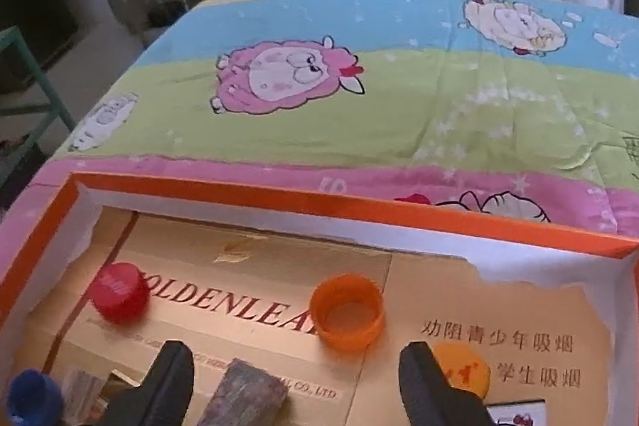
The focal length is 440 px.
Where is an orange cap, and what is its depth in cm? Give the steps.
Location: (348, 309)
Edges: (343, 274), (351, 357)
Apparent size = √((351 − 343)² + (357 − 274)²) = 83 px
Actual size ≈ 3.4 cm
Distance from the camera = focal length × actual size ÷ apparent size = 440 × 3.4 ÷ 83 = 18.0 cm
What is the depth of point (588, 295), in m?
0.155
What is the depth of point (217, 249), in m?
0.216
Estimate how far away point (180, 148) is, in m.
0.281
